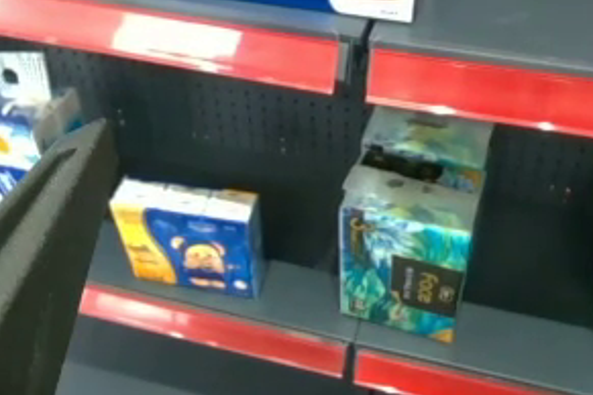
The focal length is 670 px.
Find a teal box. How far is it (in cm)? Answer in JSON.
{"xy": [404, 216], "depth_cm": 64.9}
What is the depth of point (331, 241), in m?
0.880
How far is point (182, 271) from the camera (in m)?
0.788
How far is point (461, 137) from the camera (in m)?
0.743
